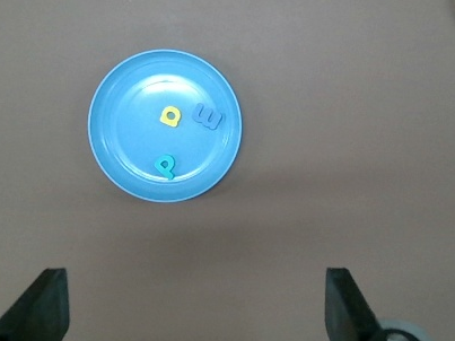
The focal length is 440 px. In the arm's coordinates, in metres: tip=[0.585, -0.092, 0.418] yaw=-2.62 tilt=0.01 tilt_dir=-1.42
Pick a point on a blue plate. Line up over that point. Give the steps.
Blue plate: at (166, 119)
Spot straight below the gripper: (217, 135)
Offset right in the picture ≈ -0.066 m
Offset up in the picture ≈ 0.023 m
Picture right, in the arm's axes = (cos(yaw), sin(yaw)) = (cos(-2.62), sin(-2.62)) = (-0.867, -0.498)
Picture up, in the arm's axes = (-sin(yaw), cos(yaw)) = (0.498, -0.867)
Move = offset right * picture right + offset up * picture up = -0.066 * (-0.867, -0.498) + 0.023 * (0.498, -0.867) = (0.069, 0.013) m
Target = tip + move = (0.585, -0.092) + (0.069, 0.013) = (0.654, -0.079) m
Length of the move = sqrt(0.069^2 + 0.013^2) = 0.070 m
Lined up before the move (within 0.02 m)? 0.070 >= 0.02, so no
